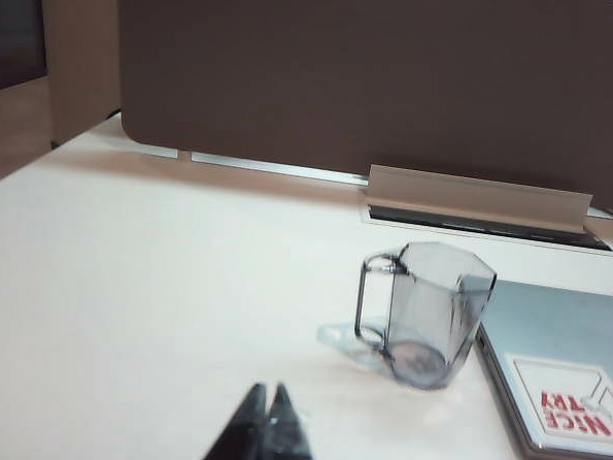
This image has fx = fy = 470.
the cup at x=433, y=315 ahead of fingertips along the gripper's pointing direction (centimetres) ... 21.6
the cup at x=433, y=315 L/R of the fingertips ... right
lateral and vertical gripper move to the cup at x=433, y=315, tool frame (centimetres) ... 9.8 to the right, 16.5 down
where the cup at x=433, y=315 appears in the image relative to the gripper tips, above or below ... above
